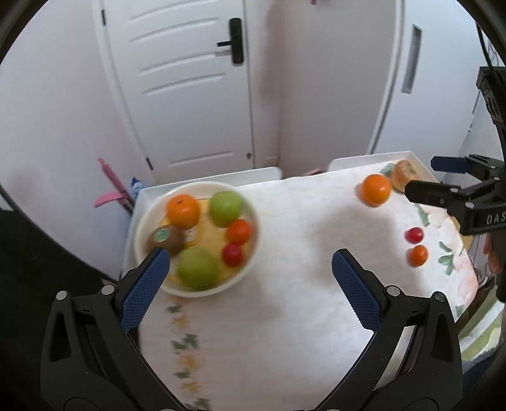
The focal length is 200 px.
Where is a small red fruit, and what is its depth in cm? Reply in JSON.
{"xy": [232, 253], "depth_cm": 24.6}
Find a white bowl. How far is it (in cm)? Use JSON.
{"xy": [201, 189], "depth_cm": 33.6}
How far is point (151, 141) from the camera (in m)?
1.130
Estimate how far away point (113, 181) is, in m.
0.394
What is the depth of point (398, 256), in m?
0.248
